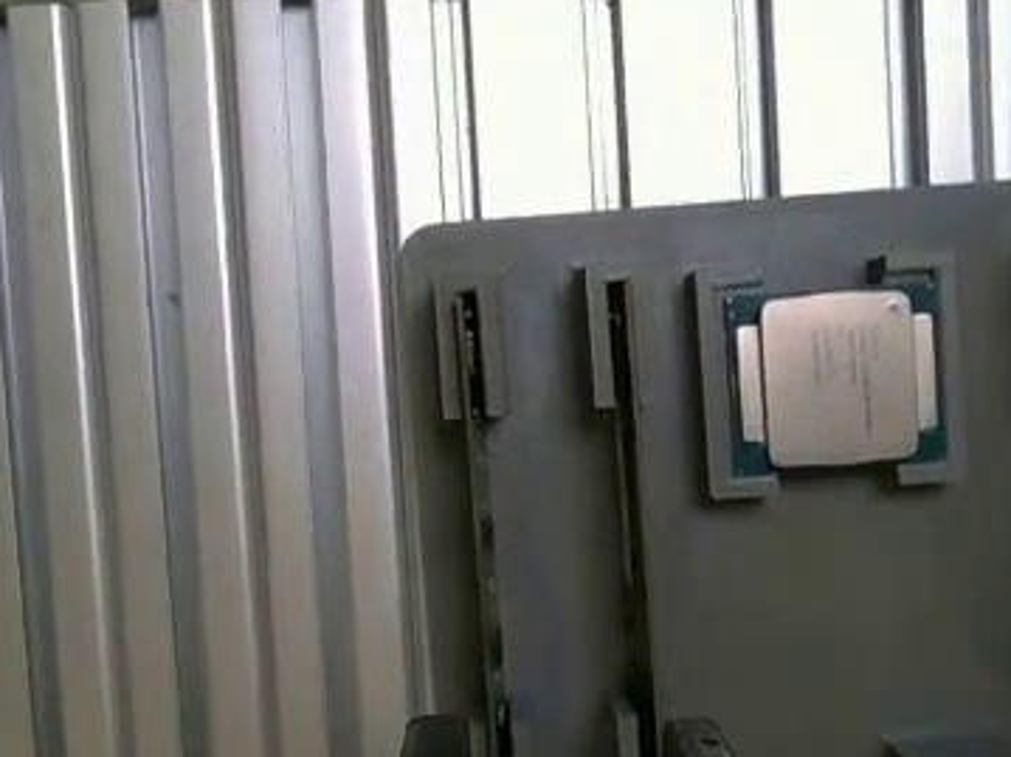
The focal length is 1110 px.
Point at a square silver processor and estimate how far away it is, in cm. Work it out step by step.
Location: (846, 403)
Edges: (847, 291), (847, 465)
Apparent size = 465 − 291 = 174 px
Actual size ≈ 4.3 cm
Distance from the camera = focal length × actual size / apparent size = 1110 × 4.3 / 174 = 27.4 cm
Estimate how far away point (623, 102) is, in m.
0.293
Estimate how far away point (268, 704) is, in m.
0.300
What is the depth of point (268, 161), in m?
0.296
